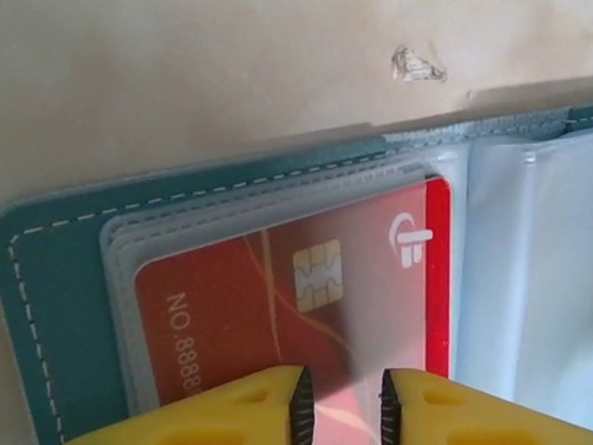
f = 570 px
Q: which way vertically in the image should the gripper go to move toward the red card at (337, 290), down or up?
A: up
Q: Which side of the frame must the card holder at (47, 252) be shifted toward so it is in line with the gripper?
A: right
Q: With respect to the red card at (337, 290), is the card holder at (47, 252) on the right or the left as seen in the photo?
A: left
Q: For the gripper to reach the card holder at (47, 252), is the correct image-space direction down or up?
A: up
